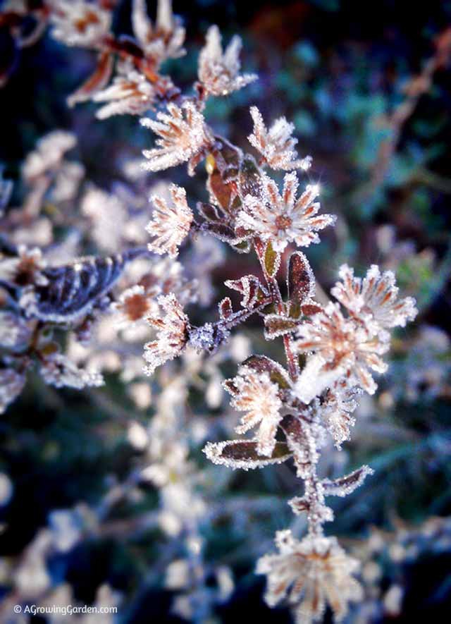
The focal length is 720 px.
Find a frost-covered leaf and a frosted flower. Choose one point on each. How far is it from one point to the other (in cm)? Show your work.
Frost-covered leaf: pixel (244, 454), depth ~ 10.4 cm
Frosted flower: pixel (310, 577), depth ~ 10.5 cm
Offset across the image ~ 2.1 cm
Depth offset = 10.5 - 10.4 = 0.1 cm
Straight-line distance = sqrt(offset across the image**2 + depth offset**2) = sqrt(2.1**2 + 0.1**2) = 2.1 cm
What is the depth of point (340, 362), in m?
0.097
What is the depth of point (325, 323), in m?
0.098
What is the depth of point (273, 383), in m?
0.102
